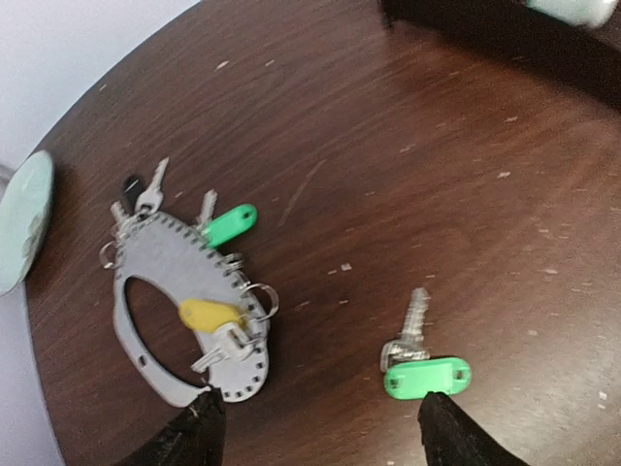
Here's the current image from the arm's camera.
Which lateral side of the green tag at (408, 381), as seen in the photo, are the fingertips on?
left
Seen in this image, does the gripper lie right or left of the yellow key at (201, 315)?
right
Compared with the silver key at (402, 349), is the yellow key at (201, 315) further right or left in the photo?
left
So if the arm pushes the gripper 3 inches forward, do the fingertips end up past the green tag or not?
Yes
